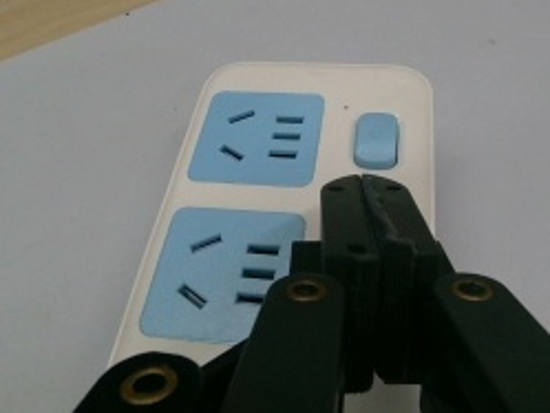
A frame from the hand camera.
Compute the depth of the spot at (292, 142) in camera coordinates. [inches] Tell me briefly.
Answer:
5.2 inches.
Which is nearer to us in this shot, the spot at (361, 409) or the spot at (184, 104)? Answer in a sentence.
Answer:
That would be the spot at (361, 409).
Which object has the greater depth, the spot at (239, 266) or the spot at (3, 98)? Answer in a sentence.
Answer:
I think the spot at (3, 98).
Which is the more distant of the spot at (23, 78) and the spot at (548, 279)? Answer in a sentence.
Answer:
The spot at (23, 78) is further away.
